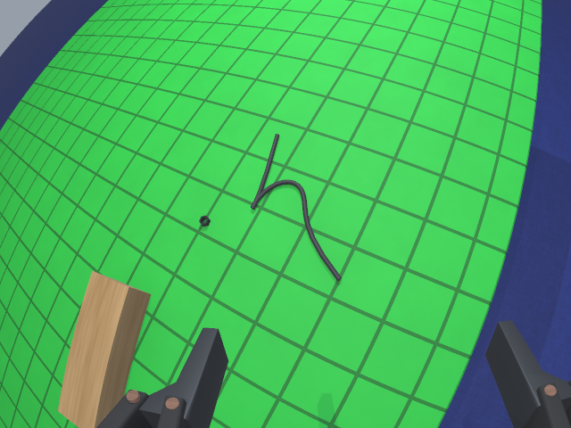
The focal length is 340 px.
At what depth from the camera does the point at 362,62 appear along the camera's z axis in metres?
0.378

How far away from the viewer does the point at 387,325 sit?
10.37 inches

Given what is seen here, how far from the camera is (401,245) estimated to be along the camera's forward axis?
28.6 cm

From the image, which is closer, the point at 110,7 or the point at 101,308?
the point at 101,308

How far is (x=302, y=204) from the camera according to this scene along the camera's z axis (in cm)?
32.4

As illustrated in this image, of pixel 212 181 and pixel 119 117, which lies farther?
pixel 119 117

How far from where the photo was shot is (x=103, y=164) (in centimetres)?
41.7

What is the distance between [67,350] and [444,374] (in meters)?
0.399

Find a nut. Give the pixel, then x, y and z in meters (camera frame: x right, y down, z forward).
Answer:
[202, 220], at (-0.085, 0.007, 0.341)

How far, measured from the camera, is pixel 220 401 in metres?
0.270

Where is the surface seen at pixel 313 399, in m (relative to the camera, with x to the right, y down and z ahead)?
(0.021, 0.153, 0.254)

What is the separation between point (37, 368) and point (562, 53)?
78.63 inches

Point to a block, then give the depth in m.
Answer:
(102,349), 0.276 m

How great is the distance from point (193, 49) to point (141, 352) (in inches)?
16.47

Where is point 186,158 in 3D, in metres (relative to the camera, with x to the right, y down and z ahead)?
(-0.116, -0.064, 0.382)

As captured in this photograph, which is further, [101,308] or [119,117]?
[119,117]

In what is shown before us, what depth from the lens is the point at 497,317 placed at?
814 millimetres

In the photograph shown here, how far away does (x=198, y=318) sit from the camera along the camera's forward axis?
0.305 meters

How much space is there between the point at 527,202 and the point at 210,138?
101.5cm
